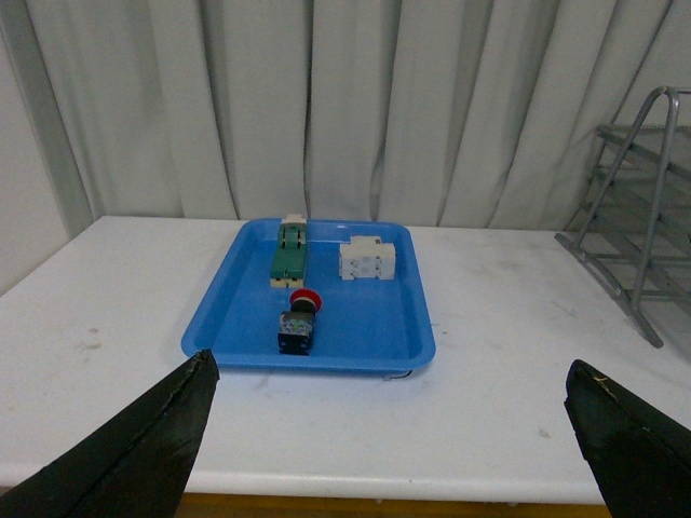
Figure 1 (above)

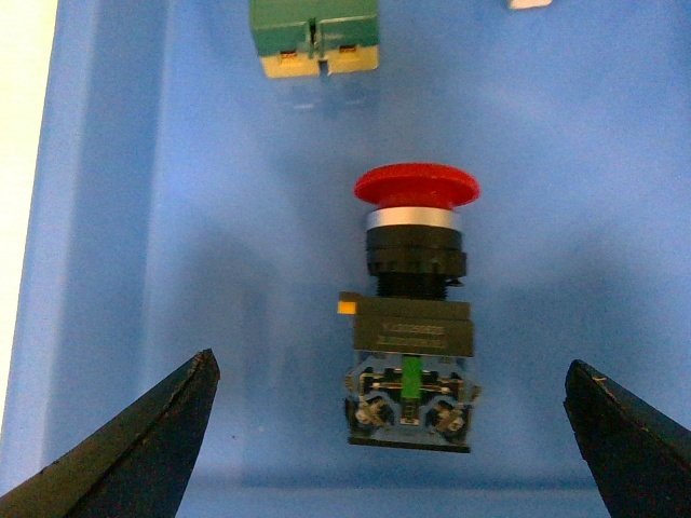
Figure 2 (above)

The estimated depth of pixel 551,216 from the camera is 14.9 centimeters.
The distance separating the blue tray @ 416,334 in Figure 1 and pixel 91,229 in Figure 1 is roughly 58.3 centimeters.
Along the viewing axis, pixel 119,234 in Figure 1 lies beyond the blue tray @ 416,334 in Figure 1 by 23.3 centimeters.
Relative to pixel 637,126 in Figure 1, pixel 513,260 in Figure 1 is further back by 12.1 centimeters.
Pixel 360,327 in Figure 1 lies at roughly 51.5 centimeters from the camera.
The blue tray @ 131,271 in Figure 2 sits 14.9 centimeters from the camera.
